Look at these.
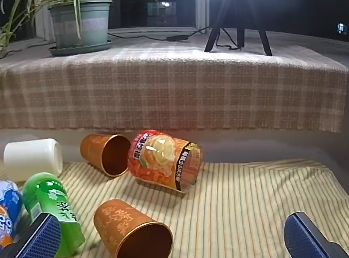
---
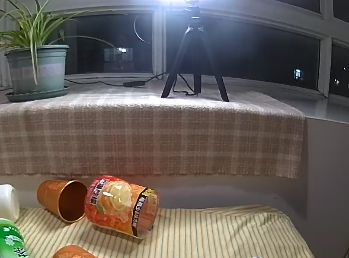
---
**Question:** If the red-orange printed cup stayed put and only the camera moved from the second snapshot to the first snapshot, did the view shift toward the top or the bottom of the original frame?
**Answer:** The bottom.

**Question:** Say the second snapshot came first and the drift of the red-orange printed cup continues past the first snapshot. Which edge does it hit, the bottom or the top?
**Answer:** The top.

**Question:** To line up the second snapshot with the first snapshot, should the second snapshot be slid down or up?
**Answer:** Up.

